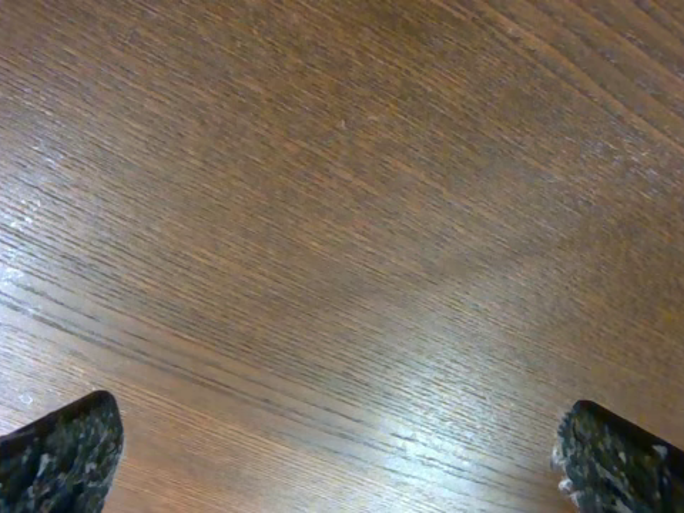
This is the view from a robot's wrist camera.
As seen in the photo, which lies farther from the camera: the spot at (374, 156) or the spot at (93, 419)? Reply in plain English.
Probably the spot at (374, 156).
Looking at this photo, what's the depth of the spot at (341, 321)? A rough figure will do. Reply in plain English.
It's about 0.17 m away.
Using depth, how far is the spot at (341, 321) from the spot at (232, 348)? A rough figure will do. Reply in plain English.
About 0.04 m apart.
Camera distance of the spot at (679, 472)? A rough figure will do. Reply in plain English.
About 0.06 m from the camera.
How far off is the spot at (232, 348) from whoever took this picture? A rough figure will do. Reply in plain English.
Depth: 0.18 m.
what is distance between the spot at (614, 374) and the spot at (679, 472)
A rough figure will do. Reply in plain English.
They're about 0.13 m apart.
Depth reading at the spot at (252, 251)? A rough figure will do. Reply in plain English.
0.16 m or so.
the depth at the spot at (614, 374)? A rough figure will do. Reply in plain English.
0.18 m, roughly.
